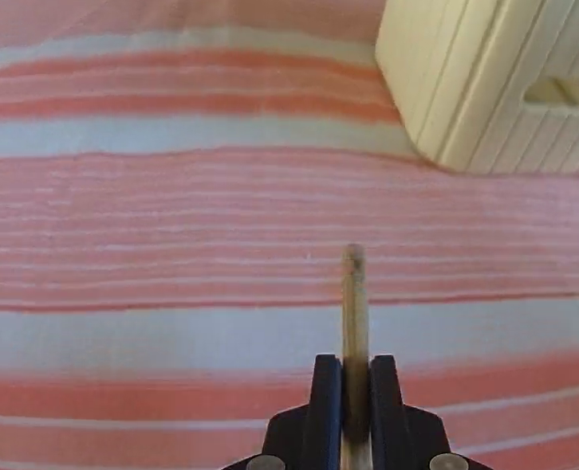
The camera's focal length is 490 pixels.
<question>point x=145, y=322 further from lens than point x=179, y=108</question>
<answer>Nope</answer>
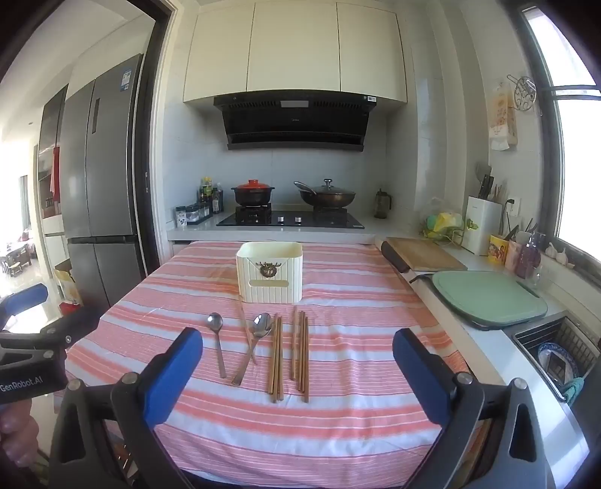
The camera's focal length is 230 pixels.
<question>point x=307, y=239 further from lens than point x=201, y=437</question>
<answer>Yep</answer>
